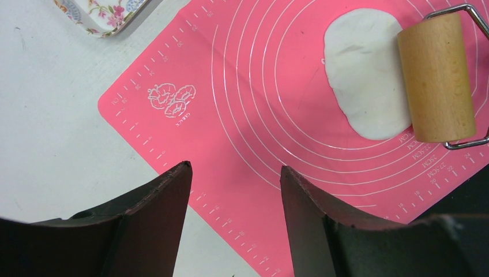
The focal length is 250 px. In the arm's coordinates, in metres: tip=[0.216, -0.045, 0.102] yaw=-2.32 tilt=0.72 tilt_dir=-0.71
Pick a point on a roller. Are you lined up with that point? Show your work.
Roller: pixel (430, 41)
Where the gripper would land if it went straight down: (242, 142)
Error right in the image ≈ 0.146 m
Error up in the image ≈ 0.087 m
Image right, in the arm's axes = (cos(yaw), sin(yaw)) = (cos(-2.32), sin(-2.32)) = (-0.681, -0.732)
Image up, in the arm's axes = (-sin(yaw), cos(yaw)) = (0.732, -0.681)
Move = error right × image right + error up × image up = 0.146 × (-0.681, -0.732) + 0.087 × (0.732, -0.681) = (-0.036, -0.166) m
Target = tip + move = (0.216, -0.045) + (-0.036, -0.166) = (0.180, -0.211) m
Length of the move = √((-0.036)² + (-0.166)²) = 0.170 m
Lined up (within 0.02 m)? 0.170 ≥ 0.02, so no
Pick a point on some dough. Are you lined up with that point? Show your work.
Dough: pixel (364, 69)
Where the gripper would land if it went straight down: (242, 142)
Error right in the image ≈ 0.111 m
Error up in the image ≈ 0.070 m
Image right, in the arm's axes = (cos(yaw), sin(yaw)) = (cos(-2.32), sin(-2.32)) = (-0.681, -0.732)
Image up, in the arm's axes = (-sin(yaw), cos(yaw)) = (0.732, -0.681)
Move = error right × image right + error up × image up = 0.111 × (-0.681, -0.732) + 0.070 × (0.732, -0.681) = (-0.024, -0.129) m
Target = tip + move = (0.216, -0.045) + (-0.024, -0.129) = (0.192, -0.174) m
Length of the move = √((-0.024)² + (-0.129)²) = 0.131 m
Lined up (within 0.02 m)? 0.131 ≥ 0.02, so no
